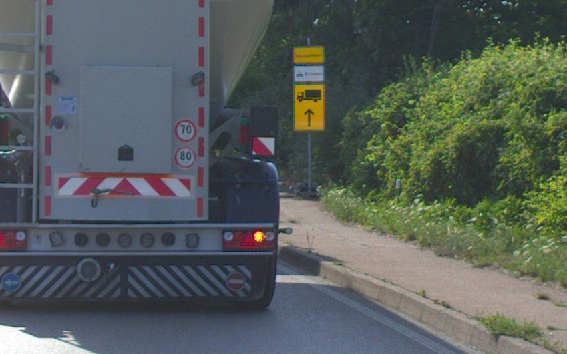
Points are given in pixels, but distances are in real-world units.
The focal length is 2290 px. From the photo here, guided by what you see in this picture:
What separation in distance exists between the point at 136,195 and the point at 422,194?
55.4 feet

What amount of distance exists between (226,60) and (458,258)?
6780mm

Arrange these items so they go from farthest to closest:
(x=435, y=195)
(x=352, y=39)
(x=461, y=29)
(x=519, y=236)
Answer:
1. (x=352, y=39)
2. (x=461, y=29)
3. (x=435, y=195)
4. (x=519, y=236)

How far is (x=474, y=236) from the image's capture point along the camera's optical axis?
24904 millimetres

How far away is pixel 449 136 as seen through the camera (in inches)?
1252

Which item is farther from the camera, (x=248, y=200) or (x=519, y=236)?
(x=519, y=236)

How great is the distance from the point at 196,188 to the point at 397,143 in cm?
2003

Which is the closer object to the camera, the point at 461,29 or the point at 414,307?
the point at 414,307

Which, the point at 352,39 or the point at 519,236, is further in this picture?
the point at 352,39

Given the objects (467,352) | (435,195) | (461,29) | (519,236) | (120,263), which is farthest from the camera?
(461,29)

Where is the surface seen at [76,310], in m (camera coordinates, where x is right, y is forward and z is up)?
(-1.67, 18.47, -1.07)

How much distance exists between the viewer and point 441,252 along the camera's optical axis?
25.6 metres

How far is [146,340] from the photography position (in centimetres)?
1593

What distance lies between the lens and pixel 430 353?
15528 mm

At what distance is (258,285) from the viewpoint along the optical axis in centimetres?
1809

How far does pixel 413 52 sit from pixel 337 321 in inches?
1065

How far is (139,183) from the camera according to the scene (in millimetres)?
17980

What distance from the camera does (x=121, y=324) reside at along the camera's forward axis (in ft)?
56.8

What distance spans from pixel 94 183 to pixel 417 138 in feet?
63.5

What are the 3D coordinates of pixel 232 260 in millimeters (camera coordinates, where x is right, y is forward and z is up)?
(-400, 18041, -651)

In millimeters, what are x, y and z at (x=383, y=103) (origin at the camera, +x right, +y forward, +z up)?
(1997, 45546, 1446)

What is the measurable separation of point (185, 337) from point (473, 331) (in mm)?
2097

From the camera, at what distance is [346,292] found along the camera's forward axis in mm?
21051
